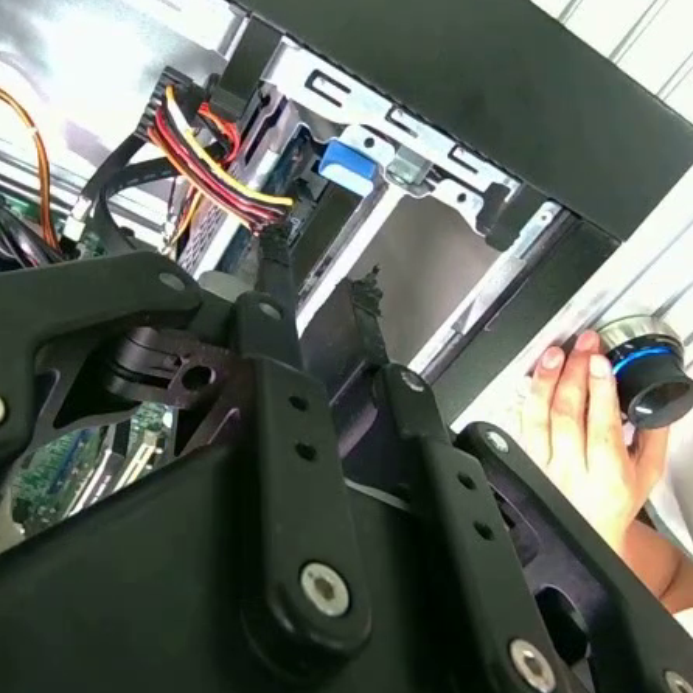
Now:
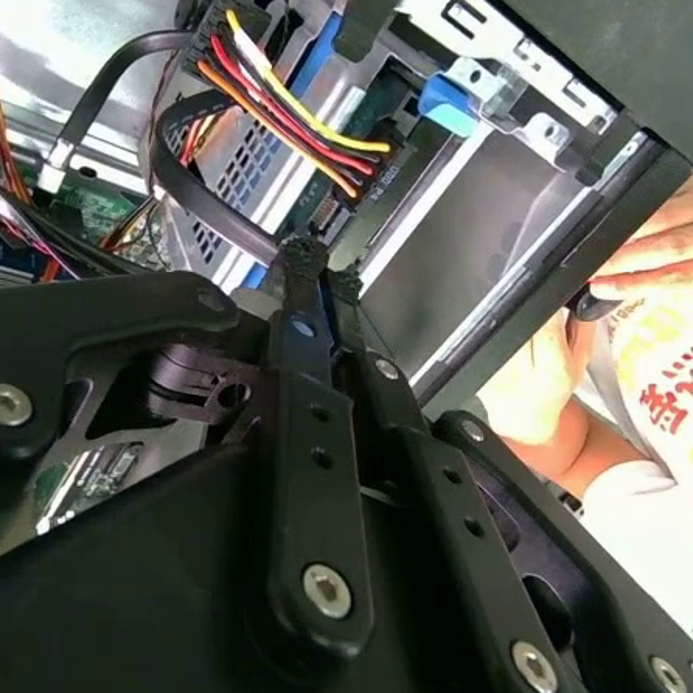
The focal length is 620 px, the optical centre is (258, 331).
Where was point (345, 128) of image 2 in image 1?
[264, 186]
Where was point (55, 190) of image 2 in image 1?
[77, 238]
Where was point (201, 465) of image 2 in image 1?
on the gripper
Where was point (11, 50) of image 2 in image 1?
[72, 128]
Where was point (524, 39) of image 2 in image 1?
[394, 109]
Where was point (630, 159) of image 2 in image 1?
[546, 228]
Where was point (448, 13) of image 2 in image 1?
[312, 84]
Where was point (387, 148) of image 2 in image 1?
[290, 202]
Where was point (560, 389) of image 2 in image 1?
[621, 501]
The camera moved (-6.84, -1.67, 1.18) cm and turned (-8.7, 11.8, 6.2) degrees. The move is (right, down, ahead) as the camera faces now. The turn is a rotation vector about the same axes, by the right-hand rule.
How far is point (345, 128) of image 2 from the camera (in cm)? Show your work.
Same point in image 1: (264, 186)
Lens distortion: small
Corrected for the turn = (264, 186) rotated by (8.7, -11.8, -6.2) degrees = (109, 85)
Parallax in x = 109 - 345 = -236 px
Pixels from centre = 109 - 258 = -149 px
Depth = (focal length * move right - pixels from centre * move ahead) / parallax = (620 * (-6.84) - (-149) * 1.18) / (-236) = (-4240.8 - (-175.82)) / (-236) = -4064.98 / (-236) = 17.2 cm
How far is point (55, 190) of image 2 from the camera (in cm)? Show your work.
Same point in image 1: (77, 238)
Lens distortion: small
Corrected for the turn = (77, 238) rotated by (8.7, -11.8, -6.2) degrees = (-98, 156)
Parallax in x = -98 - 55 = -153 px
Pixels from centre = -98 - 258 = -356 px
Depth = (focal length * move right - pixels from centre * move ahead) / parallax = (620 * (-6.84) - (-356) * 1.18) / (-153) = (-4240.8 - (-420.08)) / (-153) = -3820.72 / (-153) = 25.0 cm
